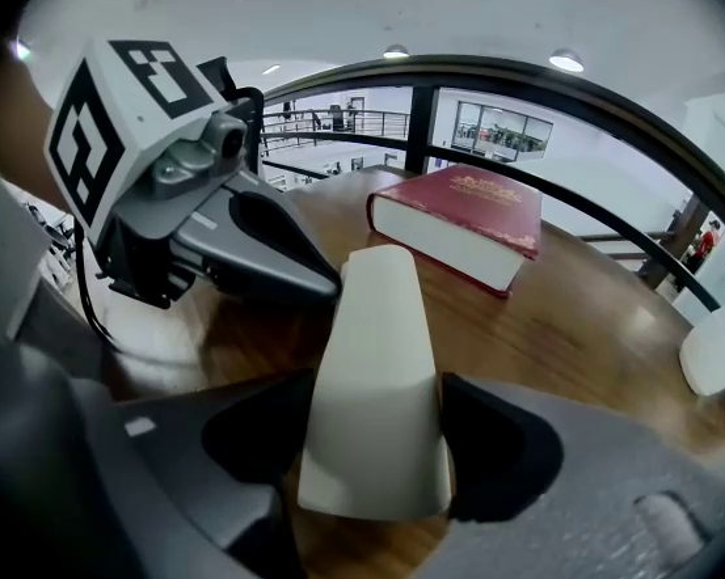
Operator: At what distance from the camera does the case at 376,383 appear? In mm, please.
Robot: 86 mm, roughly.
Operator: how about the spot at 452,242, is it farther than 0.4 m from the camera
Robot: nope
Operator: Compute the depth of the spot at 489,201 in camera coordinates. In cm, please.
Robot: The depth is 19.9 cm.
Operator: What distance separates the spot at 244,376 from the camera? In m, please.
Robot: It's roughly 0.119 m from the lens.
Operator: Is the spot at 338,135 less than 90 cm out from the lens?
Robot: yep
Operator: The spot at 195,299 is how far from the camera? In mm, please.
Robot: Close to 162 mm.
